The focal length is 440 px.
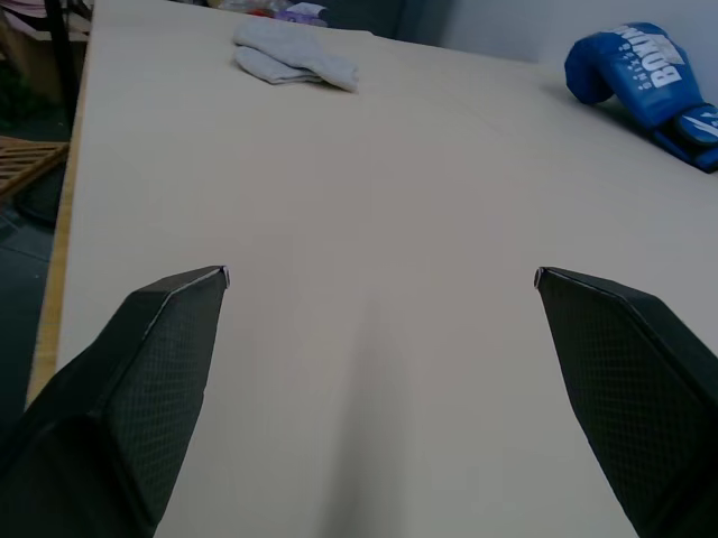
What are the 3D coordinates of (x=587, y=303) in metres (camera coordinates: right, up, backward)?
(0.042, -0.007, -0.082)

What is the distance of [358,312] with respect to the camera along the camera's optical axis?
19.9 cm

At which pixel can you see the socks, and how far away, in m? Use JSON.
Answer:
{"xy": [294, 53], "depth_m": 0.487}

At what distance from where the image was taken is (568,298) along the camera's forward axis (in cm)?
9.0

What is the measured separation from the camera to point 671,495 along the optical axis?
0.198ft

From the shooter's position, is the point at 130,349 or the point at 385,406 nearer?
the point at 130,349

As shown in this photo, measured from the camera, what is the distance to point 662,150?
1.927 ft

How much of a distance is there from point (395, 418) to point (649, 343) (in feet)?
0.359

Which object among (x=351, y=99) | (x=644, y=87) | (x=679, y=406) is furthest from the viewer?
(x=644, y=87)

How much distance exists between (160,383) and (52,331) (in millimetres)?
125

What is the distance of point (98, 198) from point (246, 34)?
0.356 metres

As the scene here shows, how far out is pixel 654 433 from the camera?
0.063 m

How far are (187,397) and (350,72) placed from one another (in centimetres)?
46.1

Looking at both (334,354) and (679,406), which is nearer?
(679,406)

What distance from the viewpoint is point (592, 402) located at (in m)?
0.078

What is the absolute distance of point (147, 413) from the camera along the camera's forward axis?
0.207 feet

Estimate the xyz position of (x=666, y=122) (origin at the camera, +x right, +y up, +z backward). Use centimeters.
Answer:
(42.1, 19.4, -59.8)

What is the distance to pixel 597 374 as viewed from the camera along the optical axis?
7.7cm
